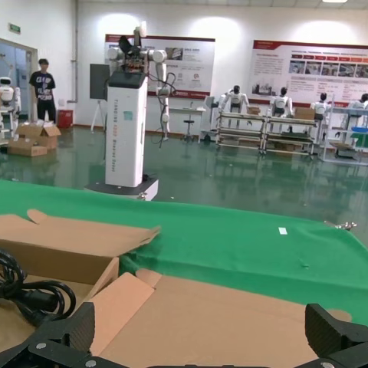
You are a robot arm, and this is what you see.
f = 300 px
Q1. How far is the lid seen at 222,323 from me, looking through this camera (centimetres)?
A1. Approximately 38.3 centimetres.

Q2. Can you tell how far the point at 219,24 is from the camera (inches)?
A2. Its depth is about 244.1 inches.

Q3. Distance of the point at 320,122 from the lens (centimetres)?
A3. The depth is 580.8 centimetres.

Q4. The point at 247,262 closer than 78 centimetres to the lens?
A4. yes

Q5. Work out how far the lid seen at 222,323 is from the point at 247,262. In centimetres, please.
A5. Looks like 19.4 centimetres.

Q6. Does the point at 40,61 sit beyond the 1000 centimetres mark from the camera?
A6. no

